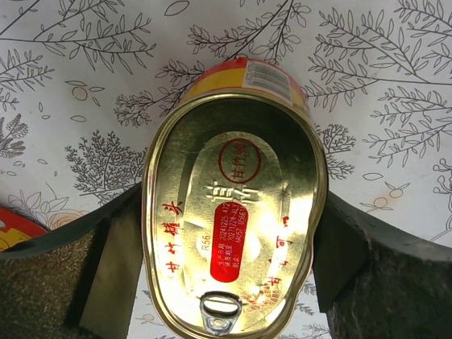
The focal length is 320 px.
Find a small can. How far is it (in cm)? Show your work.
Position in the image: (236, 183)
Opposite edges: (143, 198), (325, 198)
Size in pixels = 325 − 143 = 182 px
Actual size ≈ 7.0 cm
Distance = focal length × actual size / size in pixels = 320 × 7.0 / 182 = 12.3 cm
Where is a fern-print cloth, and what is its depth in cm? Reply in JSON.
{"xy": [89, 43], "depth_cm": 13.9}
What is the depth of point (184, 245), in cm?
13.8
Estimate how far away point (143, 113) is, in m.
0.15
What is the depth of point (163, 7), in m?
0.13
